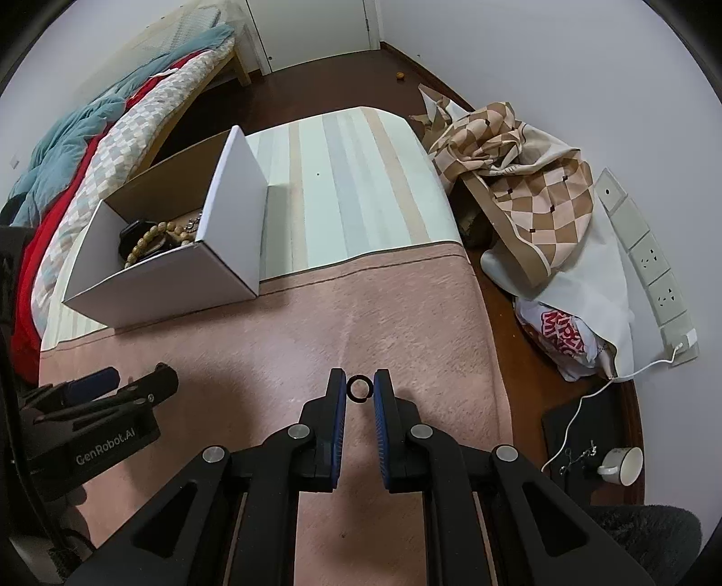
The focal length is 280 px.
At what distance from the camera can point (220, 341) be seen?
174 millimetres

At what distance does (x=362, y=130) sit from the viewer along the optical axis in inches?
9.27

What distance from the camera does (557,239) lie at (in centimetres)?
41.5

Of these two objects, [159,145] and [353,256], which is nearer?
[353,256]

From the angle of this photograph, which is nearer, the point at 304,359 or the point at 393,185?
the point at 304,359

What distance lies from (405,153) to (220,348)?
0.715ft

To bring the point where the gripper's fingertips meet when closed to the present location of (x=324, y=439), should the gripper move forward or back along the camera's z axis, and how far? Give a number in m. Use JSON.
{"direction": "back", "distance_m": 0.055}

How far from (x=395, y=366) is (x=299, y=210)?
5.55 inches

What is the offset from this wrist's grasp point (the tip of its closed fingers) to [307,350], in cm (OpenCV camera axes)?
(-3.2, -1.0, 3.5)

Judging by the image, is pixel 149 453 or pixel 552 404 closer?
pixel 149 453

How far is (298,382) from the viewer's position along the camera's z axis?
0.516 ft

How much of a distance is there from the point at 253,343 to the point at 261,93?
1865 millimetres

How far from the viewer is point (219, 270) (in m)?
0.14

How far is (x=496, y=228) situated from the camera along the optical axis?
17.48 inches

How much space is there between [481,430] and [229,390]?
15.5 centimetres

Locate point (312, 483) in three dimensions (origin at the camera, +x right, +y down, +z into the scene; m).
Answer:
(-0.012, 0.046, 0.062)

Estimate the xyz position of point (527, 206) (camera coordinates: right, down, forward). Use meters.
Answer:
(0.351, -0.207, 0.473)

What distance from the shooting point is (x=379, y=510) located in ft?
0.40

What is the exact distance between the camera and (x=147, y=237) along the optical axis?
7.54 inches

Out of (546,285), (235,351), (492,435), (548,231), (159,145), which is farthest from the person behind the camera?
(159,145)

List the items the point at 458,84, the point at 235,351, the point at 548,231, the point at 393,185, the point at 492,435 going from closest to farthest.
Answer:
the point at 492,435 → the point at 235,351 → the point at 393,185 → the point at 548,231 → the point at 458,84

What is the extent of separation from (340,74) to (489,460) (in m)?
1.89

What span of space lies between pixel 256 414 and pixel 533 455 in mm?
601

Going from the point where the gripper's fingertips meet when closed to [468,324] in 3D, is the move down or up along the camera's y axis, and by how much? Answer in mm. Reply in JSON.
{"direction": "up", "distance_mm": 26}

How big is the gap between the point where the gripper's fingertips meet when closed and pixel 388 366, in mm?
30

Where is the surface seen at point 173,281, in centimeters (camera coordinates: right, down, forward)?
(-11.6, -1.5, 14.5)

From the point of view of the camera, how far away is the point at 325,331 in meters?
0.17
